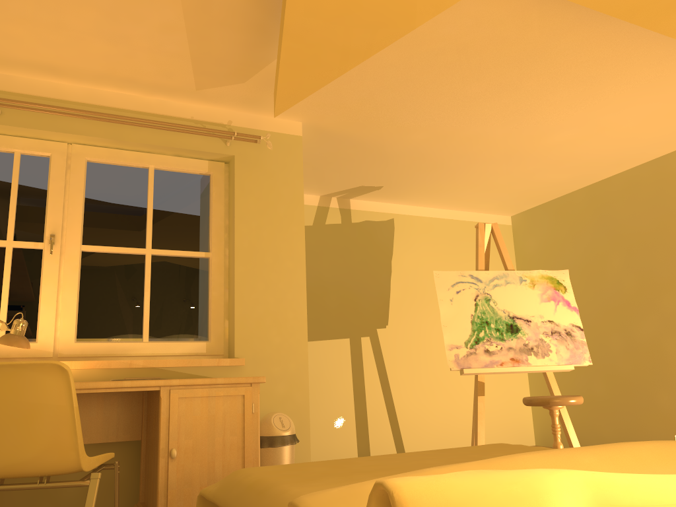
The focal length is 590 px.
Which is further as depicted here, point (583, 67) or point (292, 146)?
point (292, 146)

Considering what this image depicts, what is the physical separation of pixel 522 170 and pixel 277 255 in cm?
249

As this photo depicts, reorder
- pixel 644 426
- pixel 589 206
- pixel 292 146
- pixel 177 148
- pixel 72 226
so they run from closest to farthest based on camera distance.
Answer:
pixel 72 226, pixel 177 148, pixel 292 146, pixel 644 426, pixel 589 206

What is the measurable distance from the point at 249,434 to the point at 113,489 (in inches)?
35.6

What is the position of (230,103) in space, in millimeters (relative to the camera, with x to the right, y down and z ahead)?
(-672, -931, 3645)

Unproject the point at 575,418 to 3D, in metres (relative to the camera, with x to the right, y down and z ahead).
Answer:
(2.22, 1.54, 5.45)

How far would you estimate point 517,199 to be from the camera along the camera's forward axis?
5.83 m

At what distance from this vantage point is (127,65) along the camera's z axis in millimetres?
3175

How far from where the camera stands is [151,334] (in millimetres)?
3386

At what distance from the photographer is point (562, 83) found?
3.55 meters

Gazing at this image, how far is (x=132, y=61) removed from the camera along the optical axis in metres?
3.14

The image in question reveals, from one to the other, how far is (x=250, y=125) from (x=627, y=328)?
3.59 meters

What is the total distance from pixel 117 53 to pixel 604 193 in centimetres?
425

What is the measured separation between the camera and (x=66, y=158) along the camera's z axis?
3375 mm

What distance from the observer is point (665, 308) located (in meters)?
4.70

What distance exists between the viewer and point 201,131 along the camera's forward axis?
362 centimetres

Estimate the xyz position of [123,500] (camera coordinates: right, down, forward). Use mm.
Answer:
(-1100, 1266, 3007)

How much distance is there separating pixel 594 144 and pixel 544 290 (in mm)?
1227

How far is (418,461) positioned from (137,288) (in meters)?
2.18

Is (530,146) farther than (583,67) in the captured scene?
Yes

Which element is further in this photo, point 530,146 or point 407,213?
point 407,213

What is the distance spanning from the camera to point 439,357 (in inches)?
222

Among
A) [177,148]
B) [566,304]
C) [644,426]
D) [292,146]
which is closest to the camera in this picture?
[177,148]
